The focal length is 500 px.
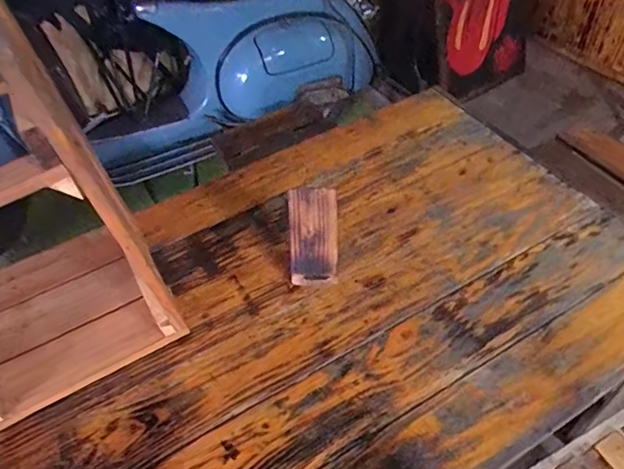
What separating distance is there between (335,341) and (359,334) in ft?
0.12

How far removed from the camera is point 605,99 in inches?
78.52

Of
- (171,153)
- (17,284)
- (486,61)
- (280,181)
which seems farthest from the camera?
(486,61)

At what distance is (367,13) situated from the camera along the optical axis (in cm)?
188.6

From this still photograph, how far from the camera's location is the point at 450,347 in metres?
0.72

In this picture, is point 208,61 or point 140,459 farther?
point 208,61

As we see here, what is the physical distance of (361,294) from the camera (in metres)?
0.79

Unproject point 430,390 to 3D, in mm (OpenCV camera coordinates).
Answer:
(161, 212, 679)

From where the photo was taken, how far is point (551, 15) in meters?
2.28

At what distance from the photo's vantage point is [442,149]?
3.356ft

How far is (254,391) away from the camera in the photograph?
693 millimetres

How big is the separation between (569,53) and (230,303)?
2.21 metres

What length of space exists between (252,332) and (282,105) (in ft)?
3.32

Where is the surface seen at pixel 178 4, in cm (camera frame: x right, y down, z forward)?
(-38.0, -65.5, 142.2)

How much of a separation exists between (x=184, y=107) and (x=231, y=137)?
0.33m

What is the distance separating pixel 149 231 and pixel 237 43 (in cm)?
81.1

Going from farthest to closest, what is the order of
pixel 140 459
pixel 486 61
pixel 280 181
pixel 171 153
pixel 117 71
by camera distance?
pixel 486 61, pixel 117 71, pixel 171 153, pixel 280 181, pixel 140 459

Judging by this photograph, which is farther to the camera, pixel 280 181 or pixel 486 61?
pixel 486 61

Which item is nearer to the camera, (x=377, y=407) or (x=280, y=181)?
(x=377, y=407)

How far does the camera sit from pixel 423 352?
0.72 meters

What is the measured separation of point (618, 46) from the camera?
6.723 feet

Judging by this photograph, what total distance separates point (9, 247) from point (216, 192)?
71.2 cm

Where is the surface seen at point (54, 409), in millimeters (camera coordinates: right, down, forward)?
(-347, 235, 673)
